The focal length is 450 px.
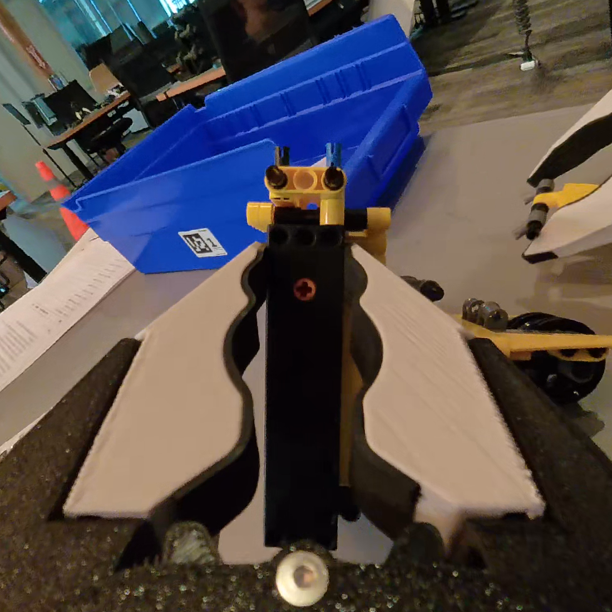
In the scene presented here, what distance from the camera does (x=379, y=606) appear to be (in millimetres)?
51

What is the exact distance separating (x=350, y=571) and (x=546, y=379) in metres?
0.130

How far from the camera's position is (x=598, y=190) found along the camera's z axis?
17.5 cm

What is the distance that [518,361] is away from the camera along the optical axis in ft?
0.511

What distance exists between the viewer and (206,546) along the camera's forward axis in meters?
0.059

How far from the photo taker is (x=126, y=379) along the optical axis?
84 mm

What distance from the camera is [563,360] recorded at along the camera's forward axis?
0.151 m

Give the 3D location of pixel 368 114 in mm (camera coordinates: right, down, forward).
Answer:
(61, -188, 432)

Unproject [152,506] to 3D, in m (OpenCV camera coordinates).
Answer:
(-0.022, 0.028, 0.064)

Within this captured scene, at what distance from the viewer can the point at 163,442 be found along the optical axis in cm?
7.3

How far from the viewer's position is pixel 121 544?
60 mm

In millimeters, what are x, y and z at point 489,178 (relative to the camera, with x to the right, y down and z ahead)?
(129, -90, 312)

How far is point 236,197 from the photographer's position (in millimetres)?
310
